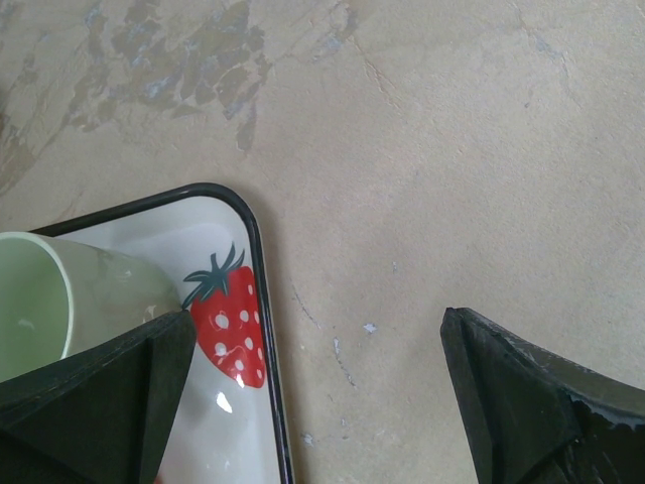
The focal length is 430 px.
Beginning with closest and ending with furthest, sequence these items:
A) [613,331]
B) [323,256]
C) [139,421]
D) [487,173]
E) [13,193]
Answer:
[139,421] → [613,331] → [487,173] → [323,256] → [13,193]

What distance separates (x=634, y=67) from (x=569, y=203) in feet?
0.271

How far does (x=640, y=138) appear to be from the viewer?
217 mm

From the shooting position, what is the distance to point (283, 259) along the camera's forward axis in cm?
26.5

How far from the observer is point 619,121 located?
0.726 ft

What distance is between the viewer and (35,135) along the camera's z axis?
0.352 meters

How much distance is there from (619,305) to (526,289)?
4.3 cm

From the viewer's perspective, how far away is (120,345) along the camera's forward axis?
10.7cm

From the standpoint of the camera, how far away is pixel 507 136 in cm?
23.8

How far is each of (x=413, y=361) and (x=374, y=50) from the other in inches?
7.52

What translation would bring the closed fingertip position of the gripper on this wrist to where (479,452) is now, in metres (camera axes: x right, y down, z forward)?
(0.044, 0.032, -0.032)

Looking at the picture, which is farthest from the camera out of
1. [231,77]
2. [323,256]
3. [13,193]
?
[13,193]

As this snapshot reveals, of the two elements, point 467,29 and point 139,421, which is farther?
point 467,29

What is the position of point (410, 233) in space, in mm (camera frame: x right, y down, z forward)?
(50, -5, 244)

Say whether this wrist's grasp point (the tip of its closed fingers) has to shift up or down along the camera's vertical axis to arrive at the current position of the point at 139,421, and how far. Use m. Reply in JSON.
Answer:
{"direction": "down", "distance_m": 0.019}

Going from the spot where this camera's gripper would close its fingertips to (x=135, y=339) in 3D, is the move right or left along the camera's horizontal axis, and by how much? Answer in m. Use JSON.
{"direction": "left", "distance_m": 0.047}

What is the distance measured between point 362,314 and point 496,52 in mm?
171

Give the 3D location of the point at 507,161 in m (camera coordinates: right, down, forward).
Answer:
(0.103, -0.044, 0.235)

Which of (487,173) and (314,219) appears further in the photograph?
(314,219)

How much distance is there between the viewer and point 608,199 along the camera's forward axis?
0.216 metres

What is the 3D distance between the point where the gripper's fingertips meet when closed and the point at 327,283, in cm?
10.6

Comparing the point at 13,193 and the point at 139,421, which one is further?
the point at 13,193

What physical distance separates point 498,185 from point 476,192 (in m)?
0.012

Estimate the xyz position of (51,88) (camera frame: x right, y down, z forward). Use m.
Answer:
(-0.217, -0.123, 0.356)

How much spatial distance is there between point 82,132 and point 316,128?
0.623 ft

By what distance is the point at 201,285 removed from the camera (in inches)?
10.82

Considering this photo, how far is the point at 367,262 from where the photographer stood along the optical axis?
0.249m
